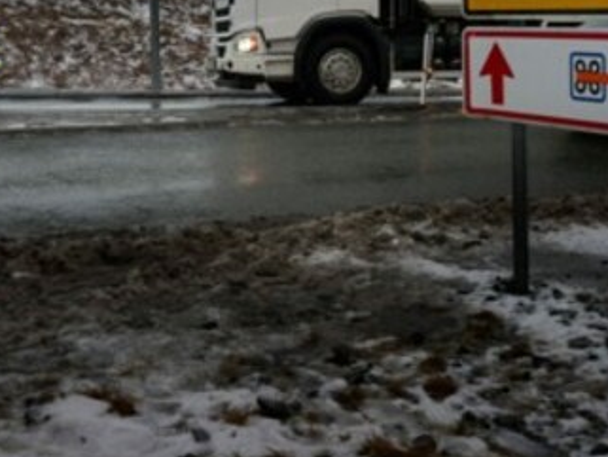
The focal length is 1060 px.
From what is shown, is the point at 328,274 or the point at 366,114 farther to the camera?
the point at 366,114

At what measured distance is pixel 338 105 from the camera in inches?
616

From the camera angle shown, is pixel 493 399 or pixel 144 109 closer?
pixel 493 399

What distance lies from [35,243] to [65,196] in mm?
1949

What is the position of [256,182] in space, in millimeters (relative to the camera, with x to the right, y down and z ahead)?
(-371, -359, 8269)

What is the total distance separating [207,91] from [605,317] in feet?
56.3

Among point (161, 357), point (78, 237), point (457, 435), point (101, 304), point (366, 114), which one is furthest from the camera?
point (366, 114)

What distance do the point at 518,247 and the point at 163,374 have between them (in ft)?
5.86

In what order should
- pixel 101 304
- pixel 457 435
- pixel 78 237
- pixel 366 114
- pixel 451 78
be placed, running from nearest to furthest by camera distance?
1. pixel 457 435
2. pixel 101 304
3. pixel 78 237
4. pixel 366 114
5. pixel 451 78

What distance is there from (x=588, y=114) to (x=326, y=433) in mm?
1853

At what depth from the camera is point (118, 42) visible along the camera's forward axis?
28929 mm

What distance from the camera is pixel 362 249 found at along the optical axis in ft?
18.3

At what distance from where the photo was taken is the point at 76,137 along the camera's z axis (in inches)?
431

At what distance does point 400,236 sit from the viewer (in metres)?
5.92

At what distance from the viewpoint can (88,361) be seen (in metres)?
3.78

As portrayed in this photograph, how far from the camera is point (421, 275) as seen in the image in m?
4.99

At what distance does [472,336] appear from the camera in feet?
13.3

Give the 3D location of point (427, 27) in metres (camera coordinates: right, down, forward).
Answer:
(1.93, -3.16, 16.43)

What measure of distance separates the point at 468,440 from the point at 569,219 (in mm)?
3615

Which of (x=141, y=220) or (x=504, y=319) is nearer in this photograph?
(x=504, y=319)

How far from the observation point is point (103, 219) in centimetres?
683

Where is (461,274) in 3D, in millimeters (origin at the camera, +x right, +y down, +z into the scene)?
(748, 214, 5039)

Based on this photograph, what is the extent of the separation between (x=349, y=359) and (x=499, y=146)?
22.6ft
